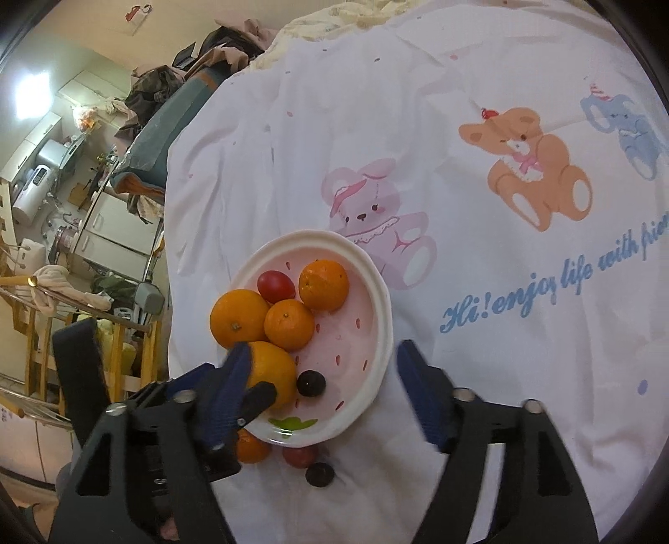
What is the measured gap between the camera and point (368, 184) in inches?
9.42

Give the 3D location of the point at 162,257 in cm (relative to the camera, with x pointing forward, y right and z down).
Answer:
(197.1, -144.9, -18.4)

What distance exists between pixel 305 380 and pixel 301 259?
11.6 cm

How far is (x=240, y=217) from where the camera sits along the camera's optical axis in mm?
333

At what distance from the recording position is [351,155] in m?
0.267

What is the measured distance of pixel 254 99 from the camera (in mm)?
464

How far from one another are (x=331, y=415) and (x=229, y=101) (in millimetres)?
629

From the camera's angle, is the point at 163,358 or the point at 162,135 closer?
the point at 162,135

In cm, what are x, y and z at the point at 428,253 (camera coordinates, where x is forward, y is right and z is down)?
(18.5, 7.9, -1.9)

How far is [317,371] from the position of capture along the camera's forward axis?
0.217 metres

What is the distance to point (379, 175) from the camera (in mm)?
235

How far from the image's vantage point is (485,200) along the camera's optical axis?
162 millimetres

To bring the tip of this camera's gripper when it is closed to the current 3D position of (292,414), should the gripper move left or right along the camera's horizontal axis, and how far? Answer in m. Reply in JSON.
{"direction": "left", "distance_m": 0.030}

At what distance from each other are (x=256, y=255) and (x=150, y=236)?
2563 mm

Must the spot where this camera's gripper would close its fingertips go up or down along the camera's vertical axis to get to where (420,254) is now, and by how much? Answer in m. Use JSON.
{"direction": "up", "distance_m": 0.055}

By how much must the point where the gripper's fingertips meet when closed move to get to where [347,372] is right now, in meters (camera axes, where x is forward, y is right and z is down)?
(0.071, 0.018, 0.040)

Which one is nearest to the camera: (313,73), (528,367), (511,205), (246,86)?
(528,367)

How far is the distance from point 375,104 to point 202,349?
377mm

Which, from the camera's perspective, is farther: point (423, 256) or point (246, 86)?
point (246, 86)

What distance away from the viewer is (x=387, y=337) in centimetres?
17.1

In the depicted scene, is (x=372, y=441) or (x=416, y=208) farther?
(x=416, y=208)

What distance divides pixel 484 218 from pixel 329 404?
189 millimetres

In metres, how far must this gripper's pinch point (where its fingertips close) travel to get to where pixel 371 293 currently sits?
0.078

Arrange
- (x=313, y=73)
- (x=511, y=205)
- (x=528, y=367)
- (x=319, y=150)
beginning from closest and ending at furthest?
(x=528, y=367) < (x=511, y=205) < (x=319, y=150) < (x=313, y=73)

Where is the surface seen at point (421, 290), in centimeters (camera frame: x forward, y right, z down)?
(18.1, 7.2, 0.9)

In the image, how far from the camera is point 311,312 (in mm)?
240
